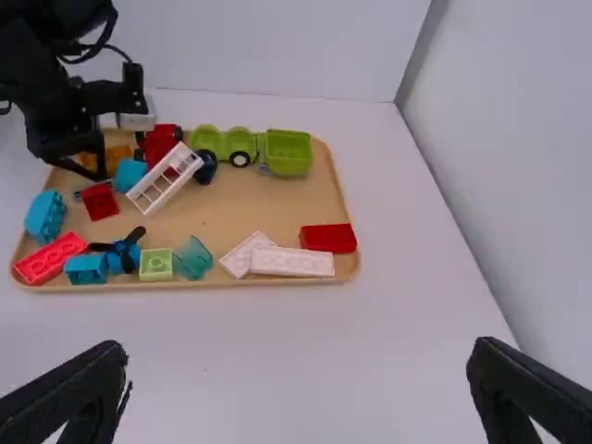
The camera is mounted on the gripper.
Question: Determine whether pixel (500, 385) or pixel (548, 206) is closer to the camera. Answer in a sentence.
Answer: Of pixel (500, 385) and pixel (548, 206), nearest the camera position is pixel (500, 385).

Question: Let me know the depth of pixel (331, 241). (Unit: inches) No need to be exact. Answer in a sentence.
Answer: From the viewpoint of this photo, pixel (331, 241) is 17 inches away.

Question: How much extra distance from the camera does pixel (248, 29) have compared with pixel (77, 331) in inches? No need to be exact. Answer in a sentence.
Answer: The difference in camera distance, pixel (248, 29) minus pixel (77, 331), is 9 inches.

